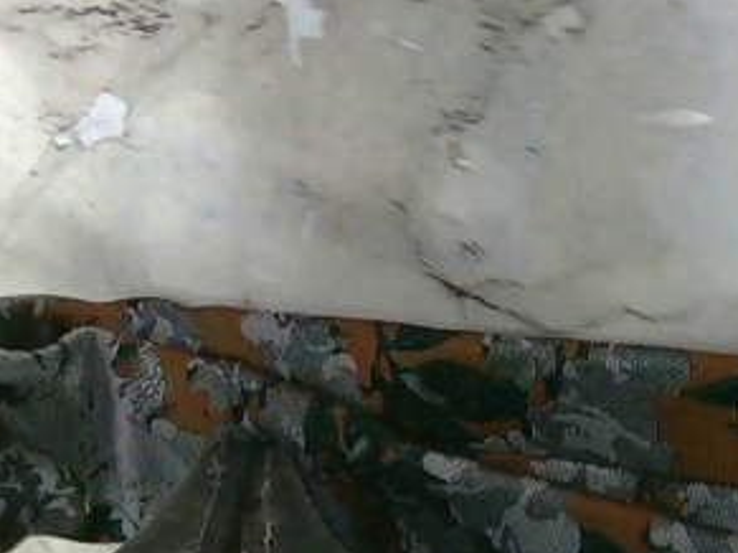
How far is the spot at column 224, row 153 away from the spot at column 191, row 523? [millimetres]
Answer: 56 mm.
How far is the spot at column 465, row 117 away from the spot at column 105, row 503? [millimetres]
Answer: 83 mm.
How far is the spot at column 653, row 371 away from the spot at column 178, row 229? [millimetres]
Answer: 74 mm.
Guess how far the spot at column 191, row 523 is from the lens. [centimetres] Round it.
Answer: 11 cm.
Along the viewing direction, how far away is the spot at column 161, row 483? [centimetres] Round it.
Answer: 15 cm.
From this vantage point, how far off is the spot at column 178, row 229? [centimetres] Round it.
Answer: 15 cm.
